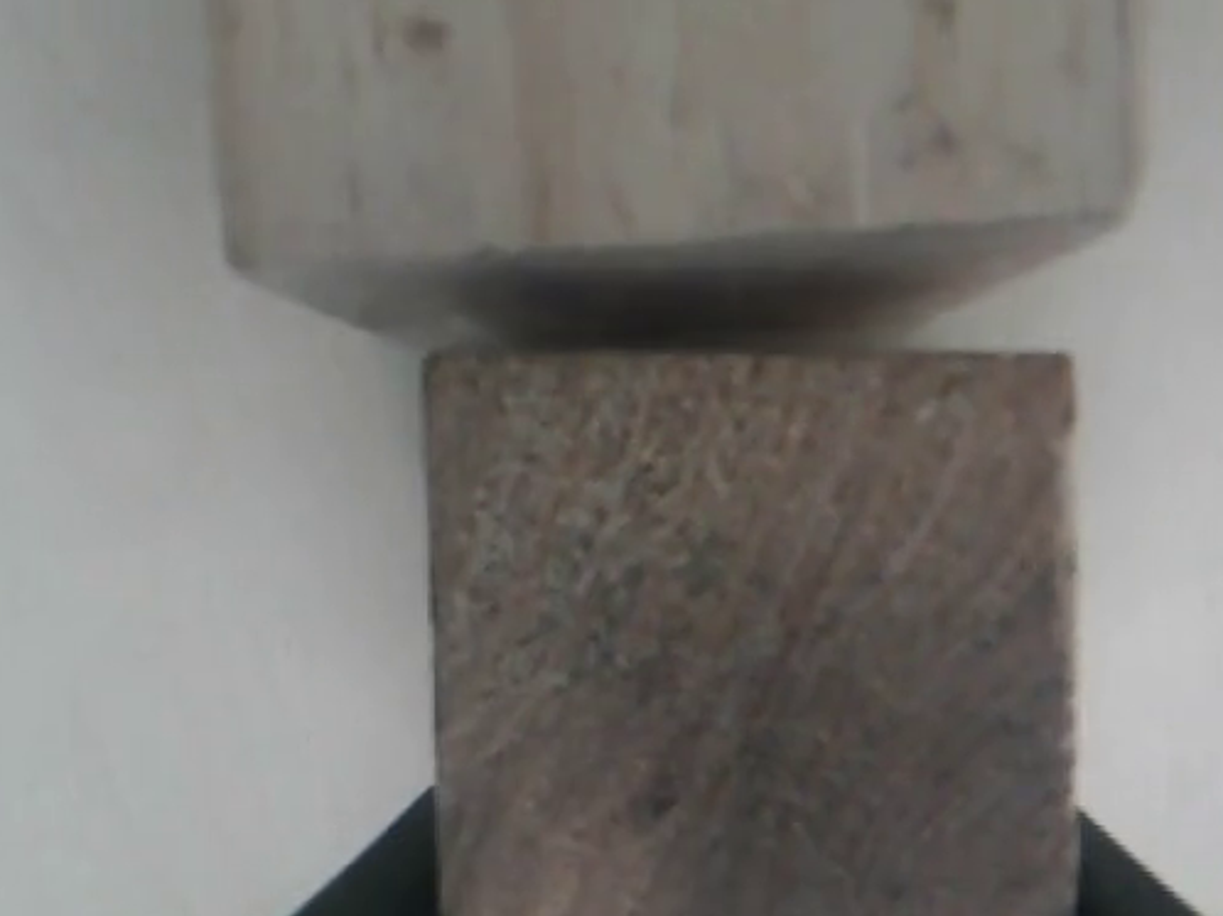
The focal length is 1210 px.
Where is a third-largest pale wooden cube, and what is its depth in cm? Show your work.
Position in the image: (536, 170)
Endpoints: (224, 170), (1133, 170)
Span in the image = 1133 - 224 = 909 px
True span ≈ 5.3 cm
Distance from the camera = focal length · true span / span in the image = 1210 · 5.3 / 909 = 7.1 cm
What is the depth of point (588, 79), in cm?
7.0
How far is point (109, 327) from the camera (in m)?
0.128
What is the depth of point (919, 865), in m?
0.087
